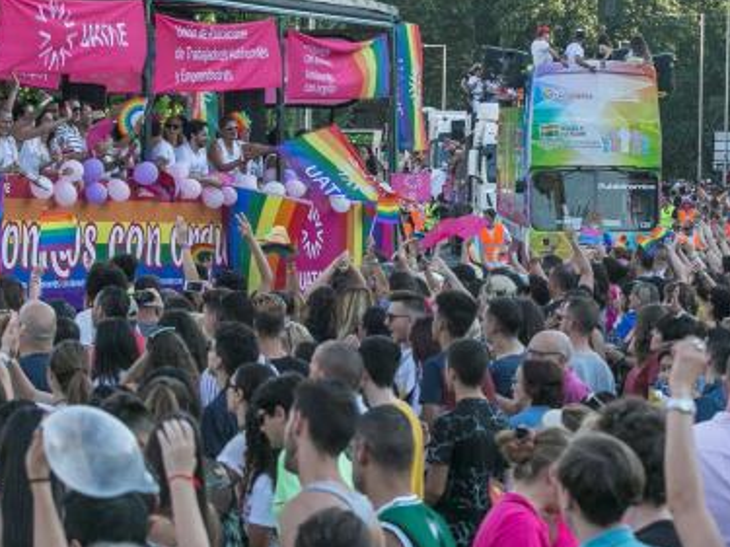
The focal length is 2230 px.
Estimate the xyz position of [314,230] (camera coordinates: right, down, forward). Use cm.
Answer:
(-47, -40, 2094)

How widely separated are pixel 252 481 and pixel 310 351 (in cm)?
270

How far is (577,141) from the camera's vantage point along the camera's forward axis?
98.1 ft

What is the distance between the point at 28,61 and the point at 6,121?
3.90 ft

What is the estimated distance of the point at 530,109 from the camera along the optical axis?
29894 mm

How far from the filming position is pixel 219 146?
67.5ft

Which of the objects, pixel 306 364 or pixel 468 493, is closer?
pixel 468 493

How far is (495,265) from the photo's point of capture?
2103 centimetres

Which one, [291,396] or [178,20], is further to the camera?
[178,20]

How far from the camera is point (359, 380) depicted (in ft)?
27.2

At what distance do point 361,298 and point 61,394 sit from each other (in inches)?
148

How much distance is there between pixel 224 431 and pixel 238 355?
55cm

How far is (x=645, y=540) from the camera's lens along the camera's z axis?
20.8 ft

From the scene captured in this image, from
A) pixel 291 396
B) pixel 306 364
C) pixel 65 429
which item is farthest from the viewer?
pixel 306 364

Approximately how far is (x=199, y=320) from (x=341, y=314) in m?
0.99

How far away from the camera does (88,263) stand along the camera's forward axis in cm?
1794

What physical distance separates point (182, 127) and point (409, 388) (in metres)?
9.53

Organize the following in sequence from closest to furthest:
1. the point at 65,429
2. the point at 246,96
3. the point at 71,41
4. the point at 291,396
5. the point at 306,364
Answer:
the point at 65,429 → the point at 291,396 → the point at 306,364 → the point at 71,41 → the point at 246,96

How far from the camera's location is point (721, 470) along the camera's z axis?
7.03m

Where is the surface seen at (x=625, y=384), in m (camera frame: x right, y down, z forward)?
(1.33, 0.57, 11.34)

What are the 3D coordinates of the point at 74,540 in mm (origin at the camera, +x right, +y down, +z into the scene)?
(-750, 692, 5861)

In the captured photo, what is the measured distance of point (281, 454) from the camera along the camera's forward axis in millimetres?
7642

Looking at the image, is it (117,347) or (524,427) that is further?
(117,347)
